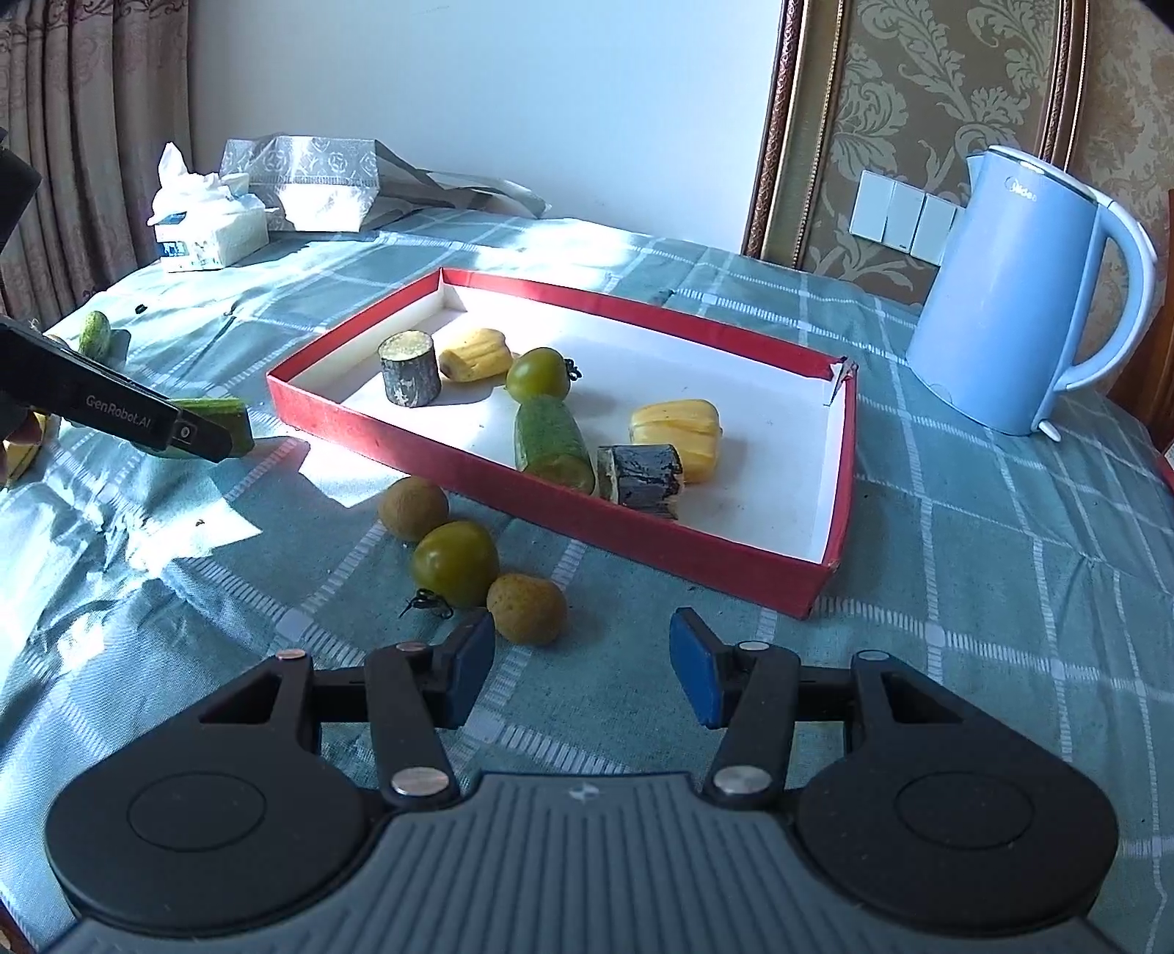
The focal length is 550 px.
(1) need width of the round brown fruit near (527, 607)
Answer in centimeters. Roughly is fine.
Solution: 3 cm
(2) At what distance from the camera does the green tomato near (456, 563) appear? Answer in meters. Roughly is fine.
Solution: 0.20 m
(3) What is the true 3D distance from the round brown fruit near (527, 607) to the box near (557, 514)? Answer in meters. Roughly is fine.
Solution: 0.06 m
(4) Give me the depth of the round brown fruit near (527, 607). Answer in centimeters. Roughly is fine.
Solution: 19 cm
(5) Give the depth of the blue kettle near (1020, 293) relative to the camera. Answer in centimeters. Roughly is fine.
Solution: 31 cm
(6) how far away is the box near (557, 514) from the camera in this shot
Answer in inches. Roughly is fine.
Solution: 9 in
